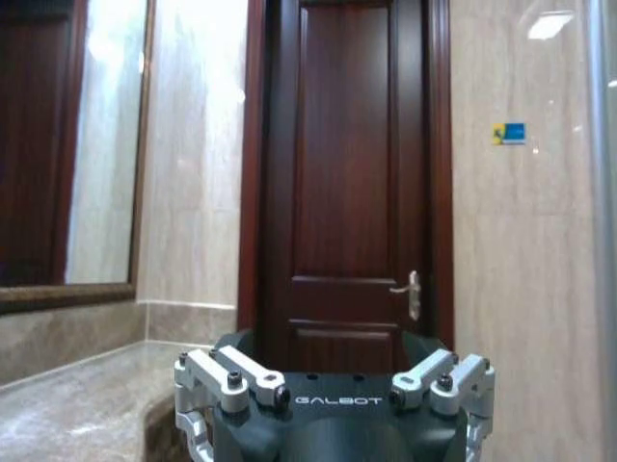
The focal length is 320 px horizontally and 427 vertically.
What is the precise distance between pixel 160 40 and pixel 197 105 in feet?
0.98

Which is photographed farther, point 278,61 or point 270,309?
point 278,61

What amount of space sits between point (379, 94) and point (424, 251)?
21.77 inches

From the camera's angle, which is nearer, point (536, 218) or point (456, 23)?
point (536, 218)

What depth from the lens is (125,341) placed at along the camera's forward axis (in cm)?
112.9

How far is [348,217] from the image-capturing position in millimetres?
1345

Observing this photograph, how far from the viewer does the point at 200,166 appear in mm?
1324

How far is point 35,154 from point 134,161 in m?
0.64

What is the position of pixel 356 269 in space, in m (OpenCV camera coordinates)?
(0.180, 0.118, 1.321)

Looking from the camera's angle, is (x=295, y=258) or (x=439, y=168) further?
(x=295, y=258)

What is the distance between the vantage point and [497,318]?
116.3 cm

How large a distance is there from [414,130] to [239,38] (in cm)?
82.2

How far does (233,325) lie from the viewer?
1222 mm

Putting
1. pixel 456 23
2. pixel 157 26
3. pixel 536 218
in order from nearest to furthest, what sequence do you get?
pixel 536 218 → pixel 456 23 → pixel 157 26

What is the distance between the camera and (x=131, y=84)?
1.37m

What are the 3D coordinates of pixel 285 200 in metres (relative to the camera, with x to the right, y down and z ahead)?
(-0.121, -0.105, 1.369)

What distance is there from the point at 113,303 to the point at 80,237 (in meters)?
0.42

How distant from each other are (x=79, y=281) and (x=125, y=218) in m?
0.27

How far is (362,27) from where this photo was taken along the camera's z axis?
4.672 ft

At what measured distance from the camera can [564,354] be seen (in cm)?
113.2

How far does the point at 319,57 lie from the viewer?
1.43m

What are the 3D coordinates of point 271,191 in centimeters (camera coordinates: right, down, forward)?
(-18.5, -13.8, 137.5)

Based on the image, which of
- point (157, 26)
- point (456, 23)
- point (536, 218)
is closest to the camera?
point (536, 218)
